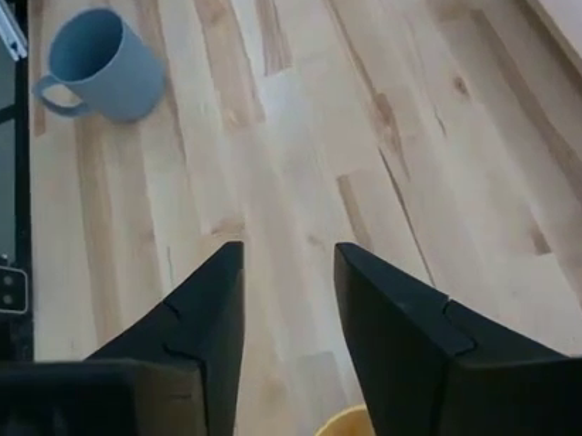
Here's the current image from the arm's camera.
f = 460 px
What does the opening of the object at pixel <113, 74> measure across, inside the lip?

7.8 centimetres

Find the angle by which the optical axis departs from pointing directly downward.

21°

